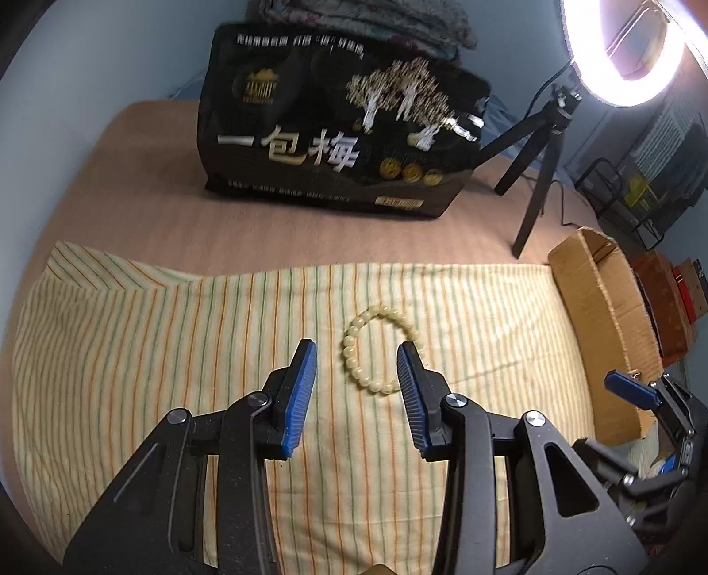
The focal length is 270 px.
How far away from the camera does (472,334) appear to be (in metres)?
0.203

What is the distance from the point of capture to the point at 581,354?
0.220 metres

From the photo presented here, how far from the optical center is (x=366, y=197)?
0.745 feet

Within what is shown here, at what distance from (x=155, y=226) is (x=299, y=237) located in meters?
0.129

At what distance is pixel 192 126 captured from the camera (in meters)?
0.258

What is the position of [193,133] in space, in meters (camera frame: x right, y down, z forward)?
(-0.193, -0.175, 0.252)

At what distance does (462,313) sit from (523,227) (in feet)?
0.481

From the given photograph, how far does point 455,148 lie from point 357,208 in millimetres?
103

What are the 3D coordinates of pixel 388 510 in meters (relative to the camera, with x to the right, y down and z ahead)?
(0.021, 0.144, 0.123)

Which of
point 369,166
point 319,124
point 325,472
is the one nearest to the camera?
point 325,472

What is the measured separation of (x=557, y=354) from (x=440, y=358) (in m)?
0.149

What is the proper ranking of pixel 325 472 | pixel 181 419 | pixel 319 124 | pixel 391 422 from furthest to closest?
pixel 319 124 > pixel 391 422 > pixel 325 472 > pixel 181 419

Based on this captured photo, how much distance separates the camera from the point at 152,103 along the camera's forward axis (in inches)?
10.43

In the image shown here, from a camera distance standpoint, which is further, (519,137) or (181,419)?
(519,137)

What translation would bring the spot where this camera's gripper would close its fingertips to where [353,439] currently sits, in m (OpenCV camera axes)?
(0.000, 0.062, 0.014)

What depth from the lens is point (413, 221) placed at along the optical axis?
0.258m

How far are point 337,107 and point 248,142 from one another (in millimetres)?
72

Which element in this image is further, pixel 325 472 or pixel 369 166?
pixel 369 166

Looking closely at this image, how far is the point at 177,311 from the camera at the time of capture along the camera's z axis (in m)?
0.154

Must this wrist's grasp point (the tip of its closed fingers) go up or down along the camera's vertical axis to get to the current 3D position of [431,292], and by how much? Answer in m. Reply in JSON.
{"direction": "up", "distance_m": 0.025}

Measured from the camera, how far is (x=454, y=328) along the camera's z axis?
7.92 inches

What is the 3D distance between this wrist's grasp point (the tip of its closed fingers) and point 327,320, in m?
0.054

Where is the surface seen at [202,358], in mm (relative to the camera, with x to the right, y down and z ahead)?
(-94, 49, 145)

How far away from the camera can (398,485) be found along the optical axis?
13.4cm

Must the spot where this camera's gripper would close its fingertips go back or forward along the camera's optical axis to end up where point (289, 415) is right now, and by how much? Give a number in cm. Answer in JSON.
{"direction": "back", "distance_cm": 5.9}

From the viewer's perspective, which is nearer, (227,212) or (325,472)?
(325,472)

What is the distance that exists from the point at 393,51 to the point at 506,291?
0.773 ft
